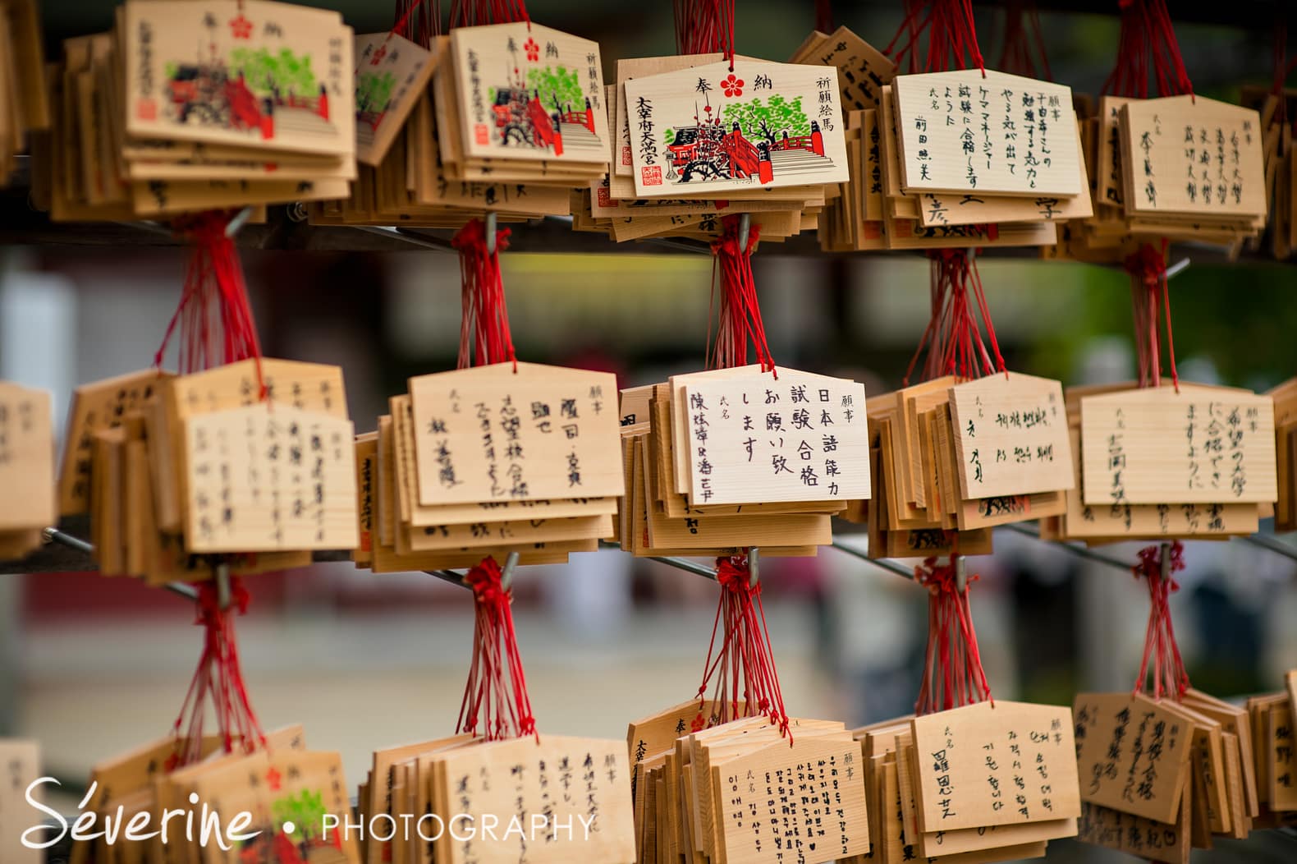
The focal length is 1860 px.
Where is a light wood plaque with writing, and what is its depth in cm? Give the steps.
Position in the image: (516, 434)
Edge pixels: (415, 434), (617, 434)
Size in pixels = 617 - 415 = 202 px
Actual size ≈ 12.2 cm
Depth = focal length * actual size / size in pixels = 1860 * 12.2 / 202 = 112.3 cm
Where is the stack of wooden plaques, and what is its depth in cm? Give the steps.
Position in the image: (212, 470)
Edge pixels: (58, 480), (351, 459)
Size in pixels = sqrt((351 - 58)^2 + (480 - 459)^2) = 294 px
Actual size ≈ 16.6 cm
Depth = focal length * actual size / size in pixels = 1860 * 16.6 / 294 = 105.0 cm
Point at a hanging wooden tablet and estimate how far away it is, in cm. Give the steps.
Position in the image: (735, 129)
Edge pixels: (635, 134), (840, 123)
Size in pixels = sqrt((840 - 635)^2 + (134 - 123)^2) = 205 px
Actual size ≈ 13.0 cm
Depth = focal length * actual size / size in pixels = 1860 * 13.0 / 205 = 118.0 cm
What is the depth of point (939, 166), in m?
1.223
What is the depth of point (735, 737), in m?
1.192
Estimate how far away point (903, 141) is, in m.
1.219
